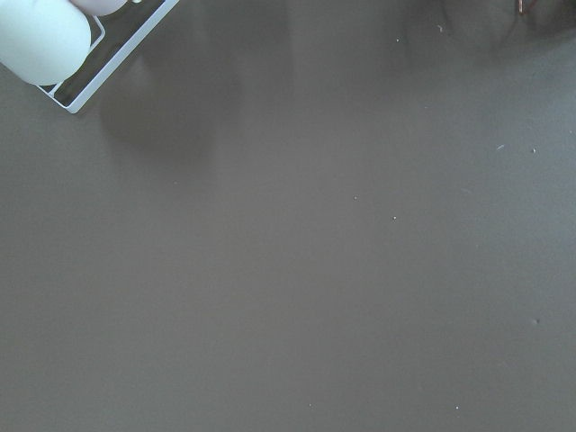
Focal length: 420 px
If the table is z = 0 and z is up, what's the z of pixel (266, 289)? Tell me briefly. Its height is 0 millimeters.
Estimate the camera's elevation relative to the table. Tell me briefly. The camera is at 403 millimeters.
